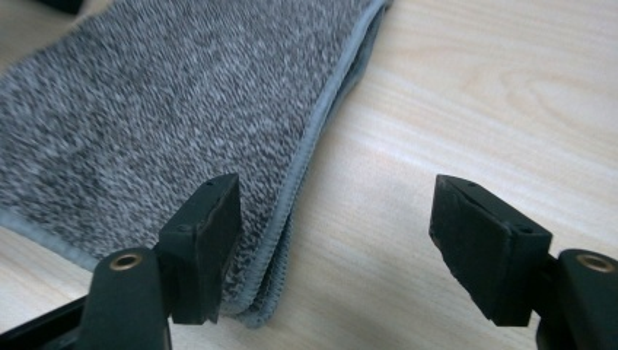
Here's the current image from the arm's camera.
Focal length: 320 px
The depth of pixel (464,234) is 0.081m.
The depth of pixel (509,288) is 0.068m.
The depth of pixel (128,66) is 0.155m.
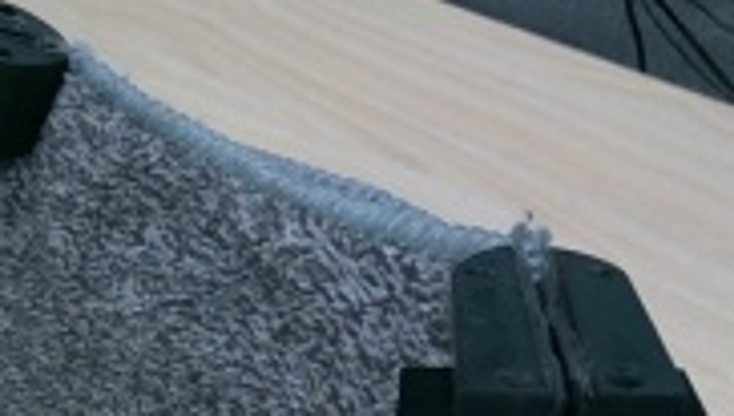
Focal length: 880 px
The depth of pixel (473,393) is 0.073m.
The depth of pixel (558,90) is 0.406m.
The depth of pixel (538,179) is 0.360m.
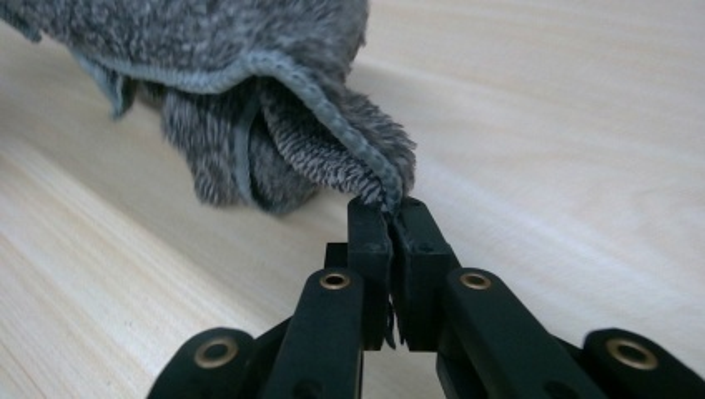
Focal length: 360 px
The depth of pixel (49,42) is 0.273m.
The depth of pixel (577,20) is 0.192m.
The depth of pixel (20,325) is 0.154m.
